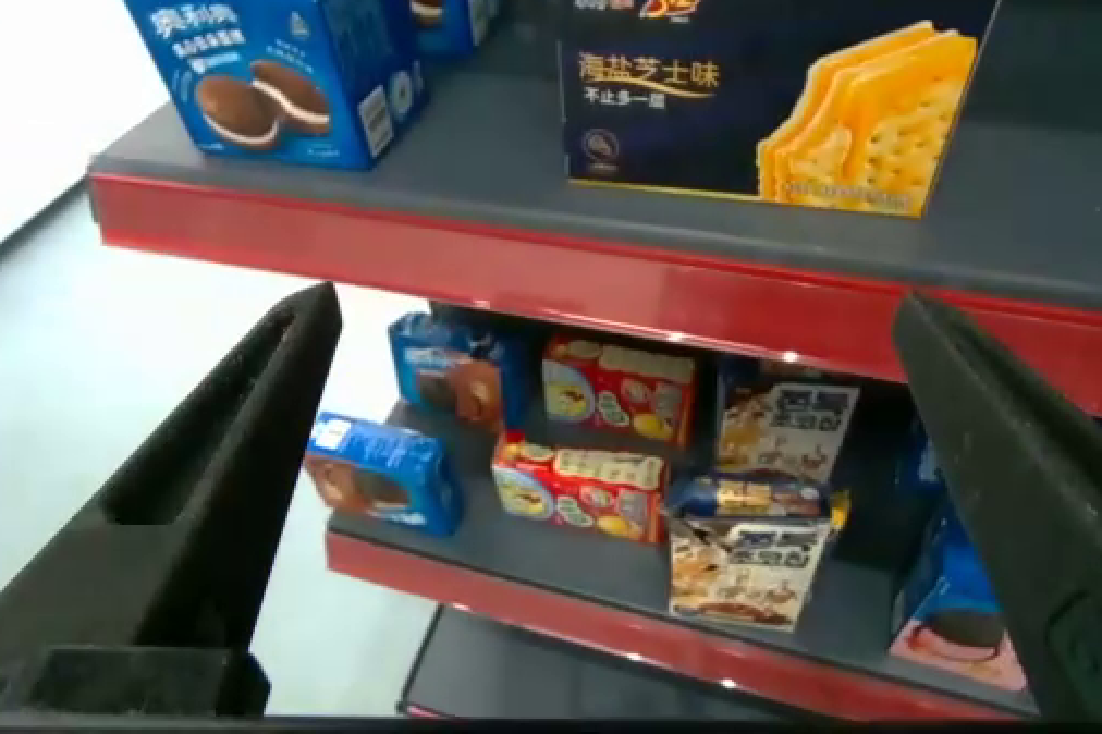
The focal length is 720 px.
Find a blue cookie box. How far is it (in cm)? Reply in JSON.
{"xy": [305, 11], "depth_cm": 30.1}
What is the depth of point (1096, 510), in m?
0.08
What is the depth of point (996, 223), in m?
0.28
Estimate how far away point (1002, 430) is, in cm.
9.7
